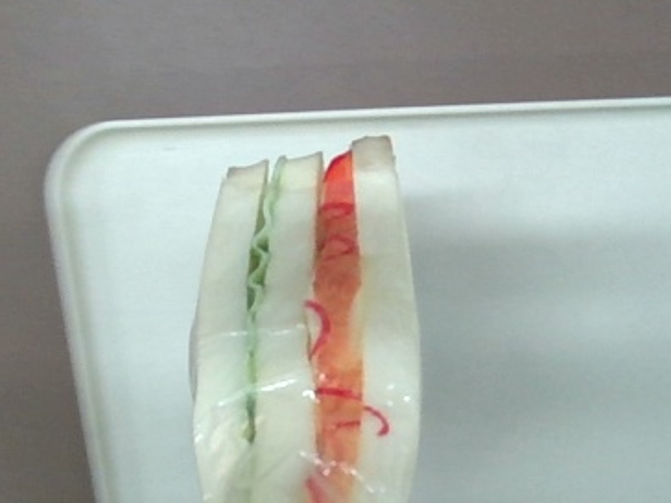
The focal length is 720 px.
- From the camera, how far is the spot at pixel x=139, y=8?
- 12.8 in
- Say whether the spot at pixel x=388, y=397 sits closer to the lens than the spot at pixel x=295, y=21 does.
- Yep
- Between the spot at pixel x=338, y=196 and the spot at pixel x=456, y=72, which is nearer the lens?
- The spot at pixel x=338, y=196
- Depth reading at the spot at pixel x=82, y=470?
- 14.3 in
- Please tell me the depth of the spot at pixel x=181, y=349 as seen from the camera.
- 13.7 in
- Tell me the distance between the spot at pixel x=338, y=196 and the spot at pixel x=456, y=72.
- 7.1 in
